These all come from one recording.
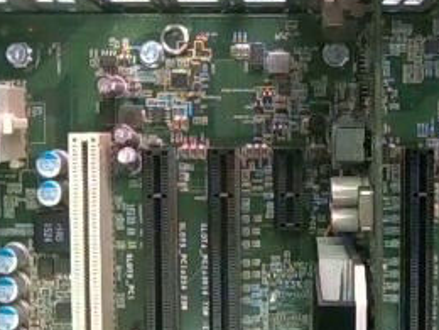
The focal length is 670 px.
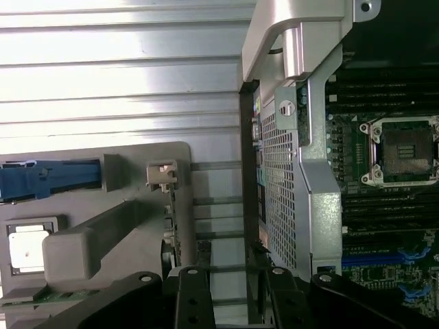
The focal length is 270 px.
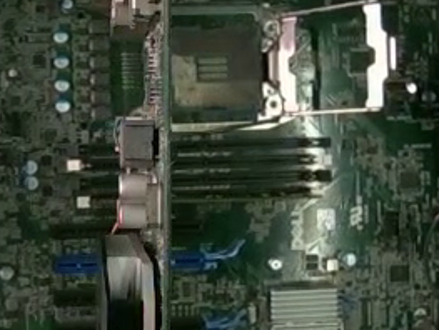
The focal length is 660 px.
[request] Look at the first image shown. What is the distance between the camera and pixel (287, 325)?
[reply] about 215 millimetres
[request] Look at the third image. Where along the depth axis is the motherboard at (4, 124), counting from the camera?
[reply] about 380 millimetres
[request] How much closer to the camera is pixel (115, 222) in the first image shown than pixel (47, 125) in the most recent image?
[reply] 169 millimetres
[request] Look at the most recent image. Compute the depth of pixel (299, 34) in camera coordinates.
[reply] about 412 millimetres
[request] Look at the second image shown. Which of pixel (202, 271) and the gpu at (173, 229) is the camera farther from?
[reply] the gpu at (173, 229)
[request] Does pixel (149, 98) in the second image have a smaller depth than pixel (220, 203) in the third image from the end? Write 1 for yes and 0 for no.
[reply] 0
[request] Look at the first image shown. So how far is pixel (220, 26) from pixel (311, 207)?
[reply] about 65 millimetres
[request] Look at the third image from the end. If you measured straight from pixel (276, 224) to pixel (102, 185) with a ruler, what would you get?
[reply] about 55 millimetres
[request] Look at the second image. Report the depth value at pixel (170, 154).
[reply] about 299 millimetres
